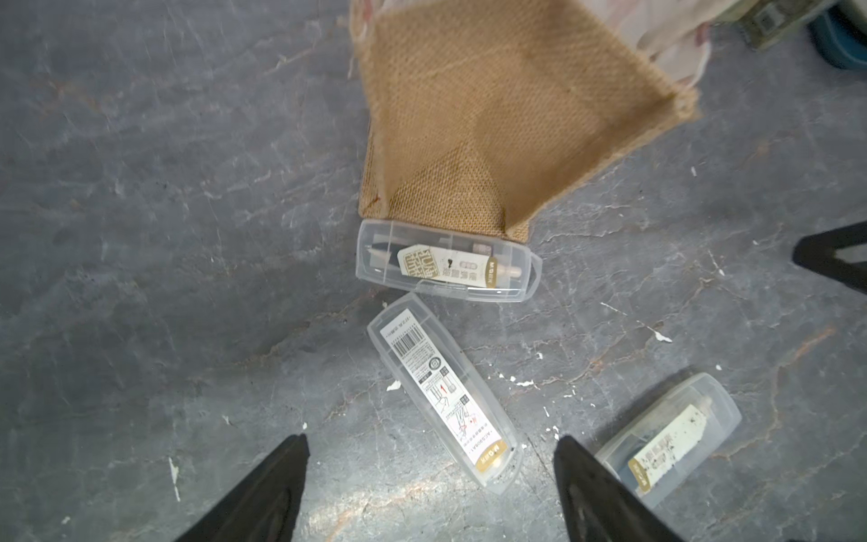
(1) Shift the hand to face the canvas bag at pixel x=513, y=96: how much over and up or down (meters)? No need to be exact. Leave out the unit. Positive means right and up.
Solution: (+0.04, +0.09)
(2) What is the two-direction offset between the gripper axis and the case at pixel x=384, y=235 (meters)? No need to be exact. Leave out the unit. Count right and up as positive.
Solution: (-0.03, +0.01)
(3) I want to know how far the case at pixel x=384, y=235 is from the camera. [meters] No need to be exact. Leave out the unit.
Solution: 0.21
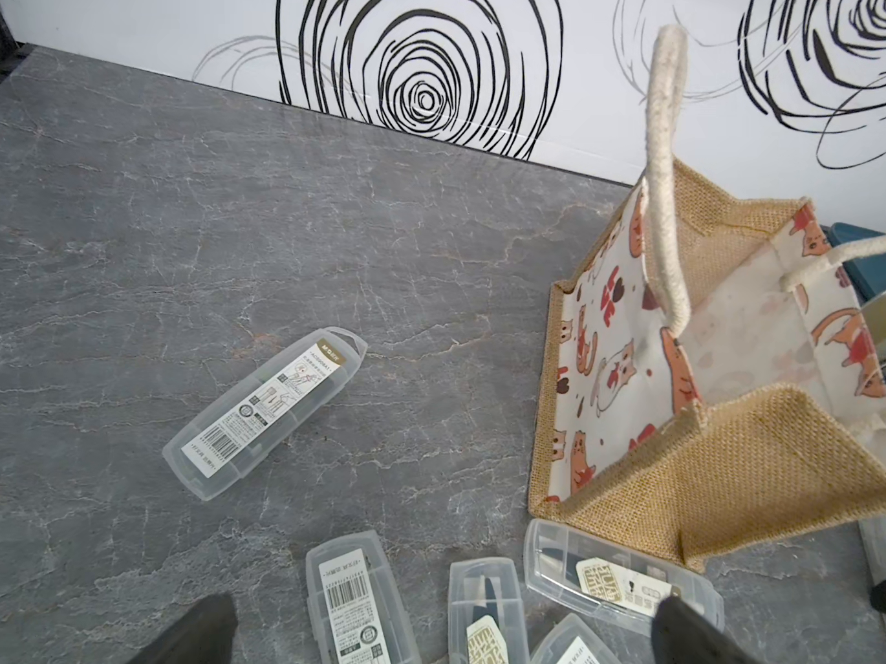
(4) I want to know how far the canvas bag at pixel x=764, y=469 is from the camera. [meters] No need to be exact. Leave out the unit.
Solution: 0.24
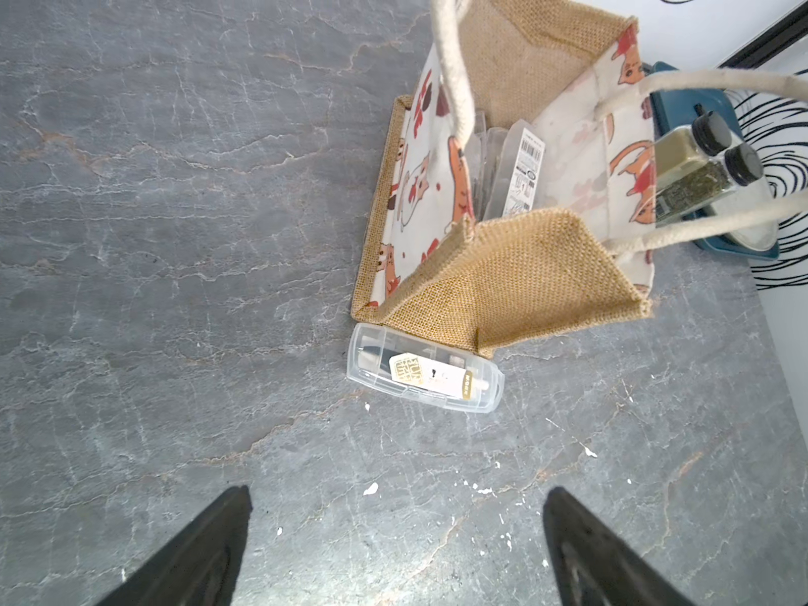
(5) I want to know how far the bag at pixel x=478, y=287 is from the camera. [meters] No need to be exact. Leave out the unit.
Solution: 0.26
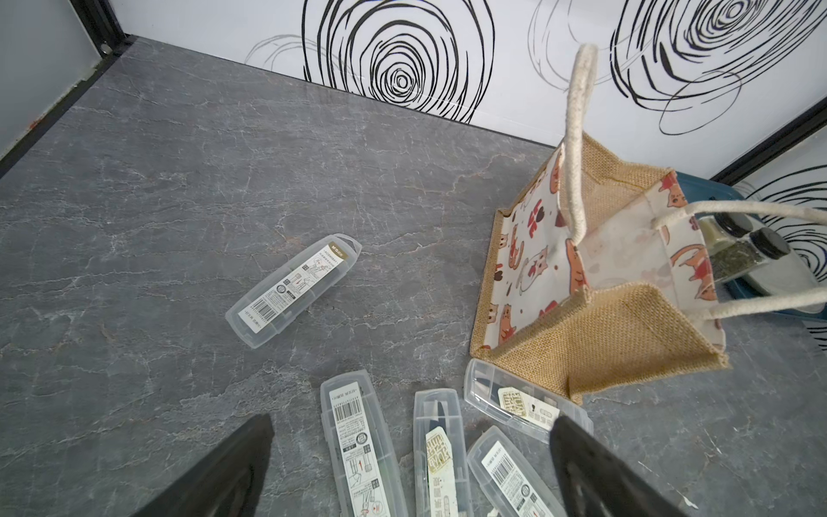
(6) I want to know how far the canvas bag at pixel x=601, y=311 is from the camera. [meters] No need to be exact. Leave out the unit.
Solution: 0.25
